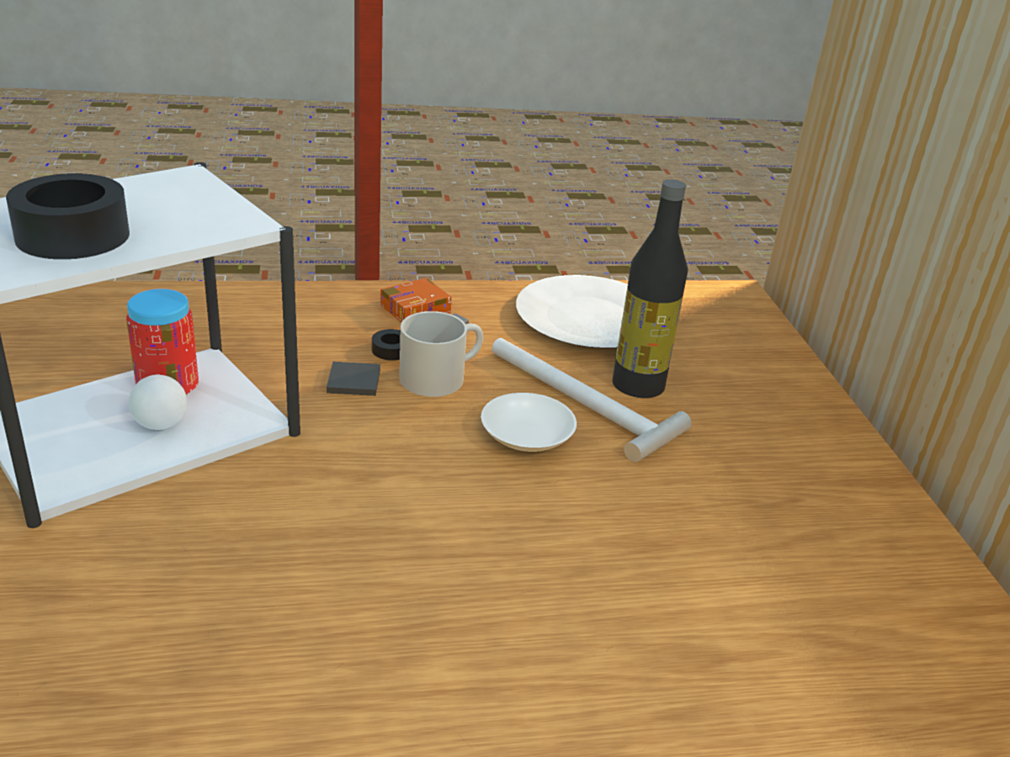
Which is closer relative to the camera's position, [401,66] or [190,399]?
[190,399]

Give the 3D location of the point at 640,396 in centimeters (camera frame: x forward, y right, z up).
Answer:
(138.9, 18.8, -2.5)

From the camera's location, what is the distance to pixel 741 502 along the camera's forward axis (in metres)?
1.209

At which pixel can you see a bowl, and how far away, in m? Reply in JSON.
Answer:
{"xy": [528, 421], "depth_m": 1.312}

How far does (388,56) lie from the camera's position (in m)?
4.545

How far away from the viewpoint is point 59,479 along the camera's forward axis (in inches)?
44.31

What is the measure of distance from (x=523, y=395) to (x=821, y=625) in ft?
1.572

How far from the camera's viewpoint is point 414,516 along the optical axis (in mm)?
1139

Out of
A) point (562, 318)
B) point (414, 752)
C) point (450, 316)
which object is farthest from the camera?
point (562, 318)

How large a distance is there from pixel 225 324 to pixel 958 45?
1.049m

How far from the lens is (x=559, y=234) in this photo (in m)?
3.548

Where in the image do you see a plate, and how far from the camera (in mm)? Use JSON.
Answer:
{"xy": [575, 309], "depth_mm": 1590}

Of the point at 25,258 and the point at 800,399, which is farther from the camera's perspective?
the point at 800,399

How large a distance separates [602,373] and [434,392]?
25.2 cm

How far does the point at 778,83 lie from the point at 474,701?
447.8cm

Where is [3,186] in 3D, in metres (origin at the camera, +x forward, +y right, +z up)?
(3.520, -1.770, 0.679)

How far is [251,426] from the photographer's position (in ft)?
4.070

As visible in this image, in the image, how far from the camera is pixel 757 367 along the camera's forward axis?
1486mm

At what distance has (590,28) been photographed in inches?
180.35
